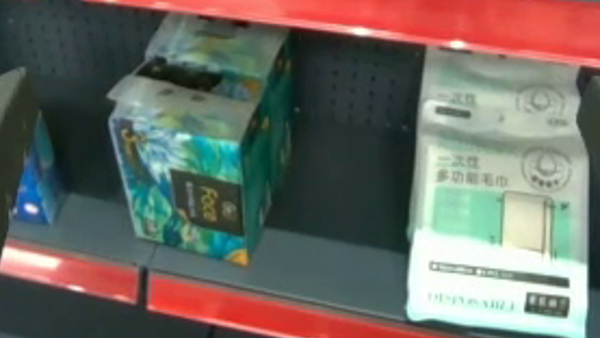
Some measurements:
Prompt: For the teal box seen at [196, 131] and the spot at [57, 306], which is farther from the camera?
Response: spot at [57, 306]

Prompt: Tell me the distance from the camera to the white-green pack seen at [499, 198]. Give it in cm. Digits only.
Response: 71.5

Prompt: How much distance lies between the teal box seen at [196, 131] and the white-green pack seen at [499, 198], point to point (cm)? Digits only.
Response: 30.7

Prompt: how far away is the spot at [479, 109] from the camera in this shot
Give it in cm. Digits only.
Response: 74.8

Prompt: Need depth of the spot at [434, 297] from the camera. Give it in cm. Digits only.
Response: 69.3

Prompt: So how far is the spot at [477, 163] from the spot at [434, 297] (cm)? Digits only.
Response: 14.0

